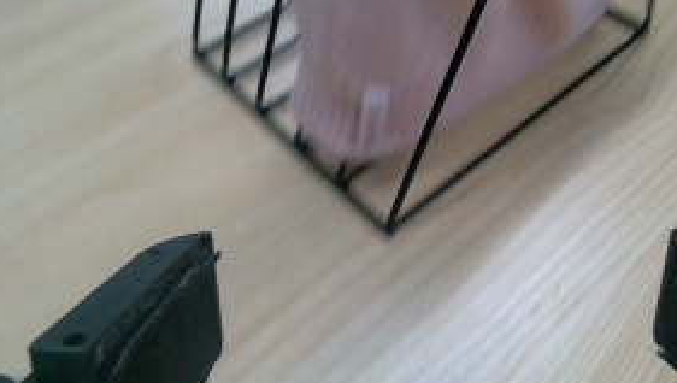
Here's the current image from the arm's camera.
Between the spot at (68, 104) and the rack @ (446, 83), which is nearer the lens?
a. the spot at (68, 104) b. the rack @ (446, 83)
b.
Which lies at a shorter distance from the camera: the spot at (413, 348) or the spot at (663, 22)?
a. the spot at (413, 348) b. the spot at (663, 22)
a.
Can you tell how far the spot at (249, 186) is from the camera?
a. 9.4 inches b. 4.6 inches c. 2.3 inches d. 18.9 inches
a.
Depth check: which is nearer the camera, the spot at (198, 109) or the spot at (343, 230)?
a. the spot at (198, 109) b. the spot at (343, 230)
b.
Estimate the camera's range to the spot at (670, 133).
a. 18.2 inches b. 4.6 inches c. 9.1 inches d. 2.3 inches
c.
